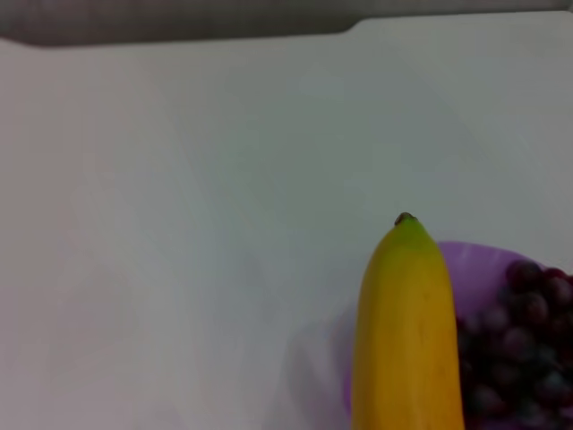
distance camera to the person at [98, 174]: not in this picture
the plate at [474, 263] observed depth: 37 centimeters
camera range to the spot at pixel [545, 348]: 32 centimeters
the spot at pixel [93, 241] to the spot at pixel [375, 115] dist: 30 centimeters
